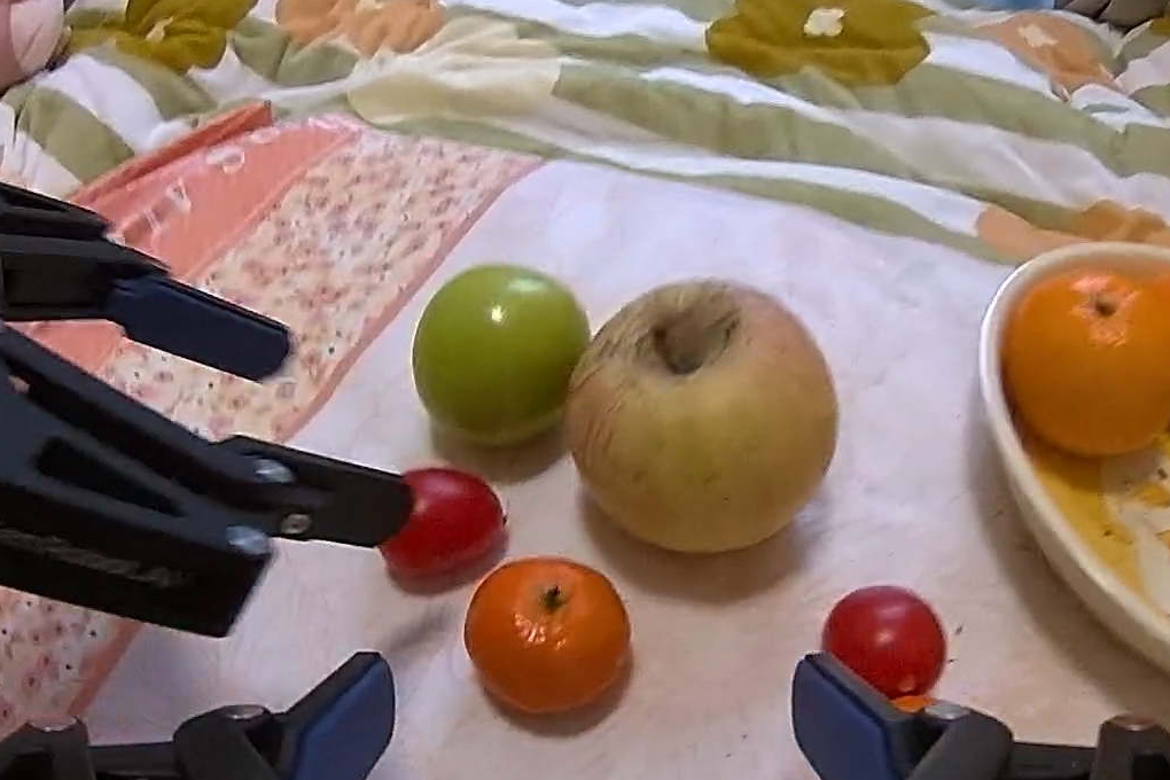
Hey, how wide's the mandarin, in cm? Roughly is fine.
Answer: 4 cm
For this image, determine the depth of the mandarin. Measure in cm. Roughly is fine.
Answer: 20 cm
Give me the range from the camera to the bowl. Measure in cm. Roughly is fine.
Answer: 18 cm
